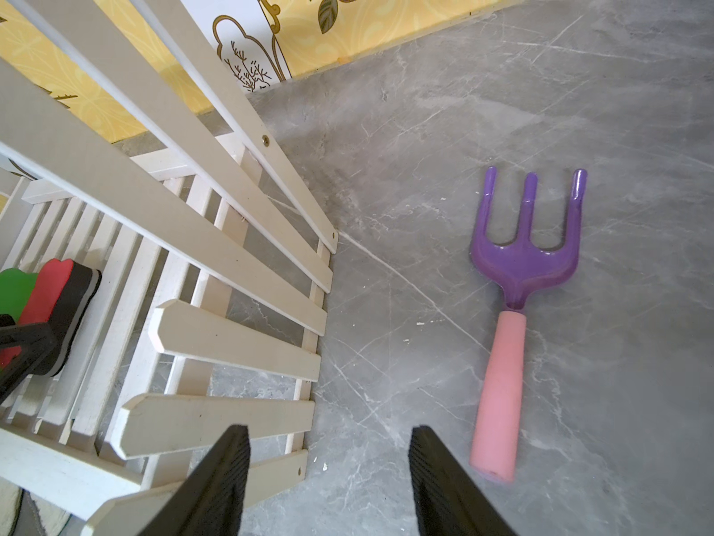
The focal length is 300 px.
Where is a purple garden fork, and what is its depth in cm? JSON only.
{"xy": [526, 269], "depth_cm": 23.0}
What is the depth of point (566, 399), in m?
0.20
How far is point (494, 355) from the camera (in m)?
0.21
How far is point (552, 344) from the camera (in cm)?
21.5
